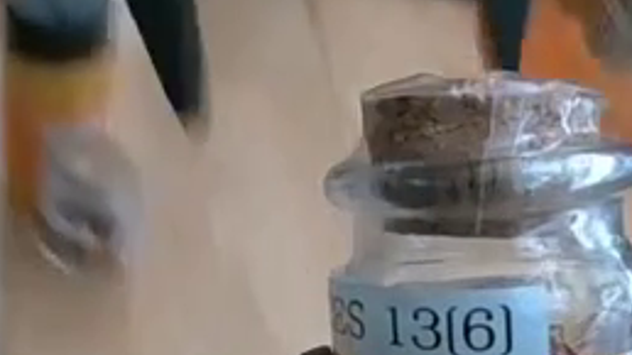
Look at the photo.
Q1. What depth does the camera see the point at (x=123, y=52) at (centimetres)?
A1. 51.4 cm

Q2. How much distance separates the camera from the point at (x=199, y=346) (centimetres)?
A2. 37.3 cm

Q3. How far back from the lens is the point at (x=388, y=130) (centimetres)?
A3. 9.1 cm

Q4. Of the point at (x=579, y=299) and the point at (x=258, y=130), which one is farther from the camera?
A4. The point at (x=258, y=130)

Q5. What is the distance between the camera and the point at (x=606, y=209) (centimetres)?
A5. 8.6 cm

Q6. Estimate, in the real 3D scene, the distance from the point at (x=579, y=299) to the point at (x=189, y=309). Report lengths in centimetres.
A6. 32.3 cm

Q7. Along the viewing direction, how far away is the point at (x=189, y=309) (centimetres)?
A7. 38.7 cm

